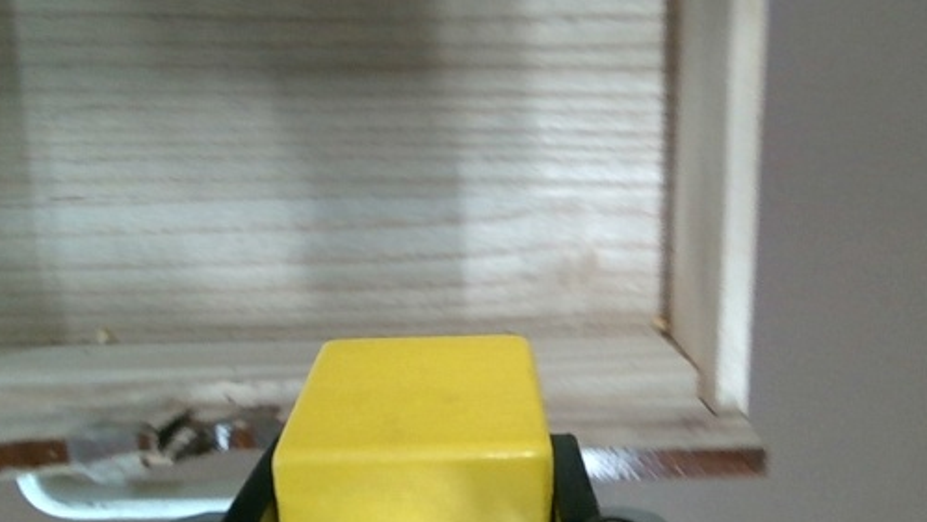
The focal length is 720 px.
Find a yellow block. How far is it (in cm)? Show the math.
Pixel: (415, 459)
Edges: (277, 493), (550, 493)
Size in the image = 550 - 277 = 273 px
Physical size ≈ 4.9 cm
Distance = focal length × physical size / size in the image = 720 × 4.9 / 273 = 12.9 cm
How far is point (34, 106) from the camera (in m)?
0.256
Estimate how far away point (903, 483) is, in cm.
39.7
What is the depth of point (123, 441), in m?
0.218
